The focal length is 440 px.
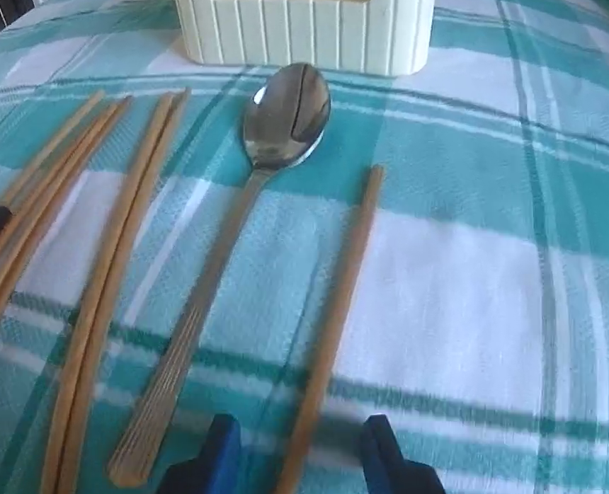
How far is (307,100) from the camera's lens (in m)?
0.199

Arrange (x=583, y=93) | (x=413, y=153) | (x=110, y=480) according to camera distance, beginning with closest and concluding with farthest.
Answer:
(x=110, y=480)
(x=413, y=153)
(x=583, y=93)

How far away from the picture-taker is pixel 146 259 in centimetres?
16.5

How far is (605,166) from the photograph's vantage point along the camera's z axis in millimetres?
199

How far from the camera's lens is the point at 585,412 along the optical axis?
4.63 inches

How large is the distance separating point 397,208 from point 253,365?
88 millimetres

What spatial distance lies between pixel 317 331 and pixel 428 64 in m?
0.206

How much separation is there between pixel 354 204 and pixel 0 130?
25.7 cm

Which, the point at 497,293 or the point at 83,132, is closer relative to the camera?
the point at 497,293

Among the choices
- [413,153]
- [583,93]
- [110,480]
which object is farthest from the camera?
[583,93]

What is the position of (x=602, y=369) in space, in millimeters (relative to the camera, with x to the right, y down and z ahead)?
(109, 40, 127)

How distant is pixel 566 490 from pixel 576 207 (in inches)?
5.17

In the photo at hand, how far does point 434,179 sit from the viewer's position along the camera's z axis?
189 millimetres

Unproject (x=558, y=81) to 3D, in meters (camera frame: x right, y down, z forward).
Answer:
(0.177, -0.124, 0.255)

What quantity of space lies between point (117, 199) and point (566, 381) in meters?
0.198

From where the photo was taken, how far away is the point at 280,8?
228 millimetres

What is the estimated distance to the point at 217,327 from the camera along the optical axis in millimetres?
144

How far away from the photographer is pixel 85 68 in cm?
29.1

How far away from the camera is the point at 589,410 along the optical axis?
0.118 meters

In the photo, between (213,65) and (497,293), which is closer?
(497,293)

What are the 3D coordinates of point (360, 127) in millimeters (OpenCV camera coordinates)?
(28, -61, 214)

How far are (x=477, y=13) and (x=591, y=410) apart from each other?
353mm

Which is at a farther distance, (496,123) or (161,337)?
(496,123)
